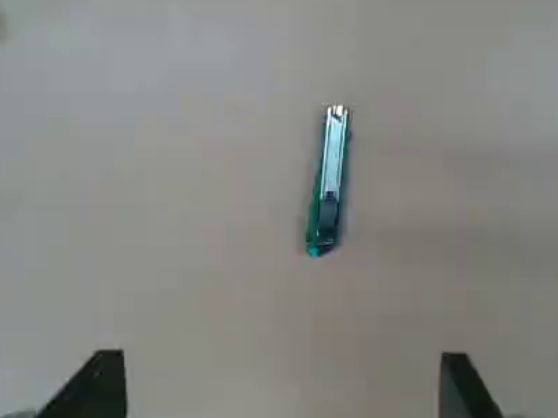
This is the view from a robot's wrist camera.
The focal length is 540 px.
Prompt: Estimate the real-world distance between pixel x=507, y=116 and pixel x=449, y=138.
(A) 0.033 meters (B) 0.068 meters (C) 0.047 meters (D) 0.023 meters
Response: (B) 0.068 meters

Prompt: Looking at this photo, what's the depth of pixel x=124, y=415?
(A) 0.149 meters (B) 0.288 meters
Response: (A) 0.149 meters

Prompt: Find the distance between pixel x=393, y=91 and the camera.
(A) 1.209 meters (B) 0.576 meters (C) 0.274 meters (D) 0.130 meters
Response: (B) 0.576 meters

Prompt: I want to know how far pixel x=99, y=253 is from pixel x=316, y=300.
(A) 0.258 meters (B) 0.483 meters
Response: (A) 0.258 meters

